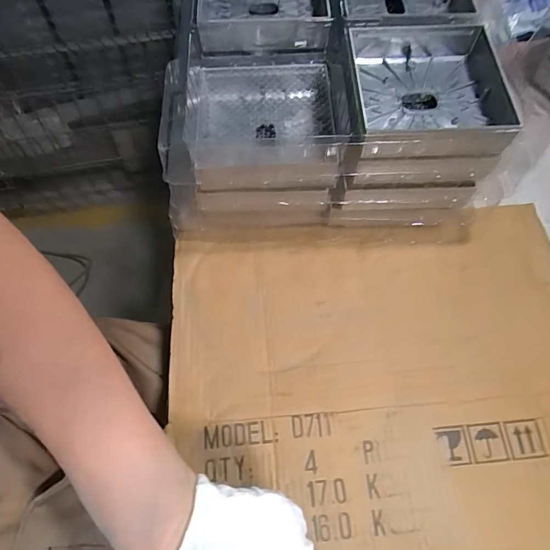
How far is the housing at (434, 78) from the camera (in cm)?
40.3
